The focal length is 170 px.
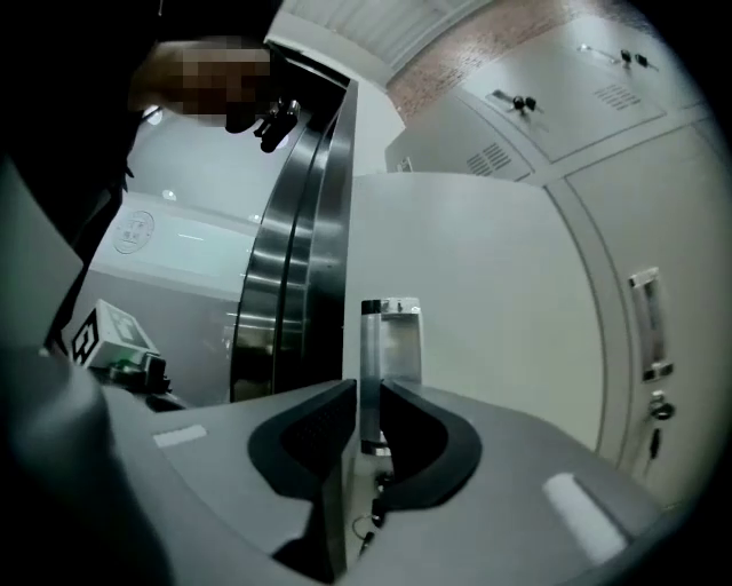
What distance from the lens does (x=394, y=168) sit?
17.11 inches

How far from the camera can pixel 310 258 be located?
25.9 cm

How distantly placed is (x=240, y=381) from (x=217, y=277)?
24.5 centimetres

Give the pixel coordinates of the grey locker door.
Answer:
(480, 264)

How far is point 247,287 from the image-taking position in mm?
367

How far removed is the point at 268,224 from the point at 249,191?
6.10 inches

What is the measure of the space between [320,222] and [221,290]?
0.950 ft

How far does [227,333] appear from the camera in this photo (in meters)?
0.319

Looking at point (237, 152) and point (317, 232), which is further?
point (237, 152)

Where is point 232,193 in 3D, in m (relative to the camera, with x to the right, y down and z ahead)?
(-0.403, -0.292, 0.400)

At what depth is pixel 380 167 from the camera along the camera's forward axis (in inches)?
20.57

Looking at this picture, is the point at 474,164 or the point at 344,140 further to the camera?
the point at 344,140

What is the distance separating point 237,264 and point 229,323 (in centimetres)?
14.6

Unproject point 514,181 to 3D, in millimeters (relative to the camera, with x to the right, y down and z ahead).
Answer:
(214, -160, 181)

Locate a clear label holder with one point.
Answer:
(391, 338)

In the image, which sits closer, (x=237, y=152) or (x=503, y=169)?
(x=503, y=169)

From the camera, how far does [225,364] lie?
299 millimetres

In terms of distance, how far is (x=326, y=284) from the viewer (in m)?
0.263

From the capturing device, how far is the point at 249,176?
0.447m

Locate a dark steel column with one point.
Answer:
(287,264)
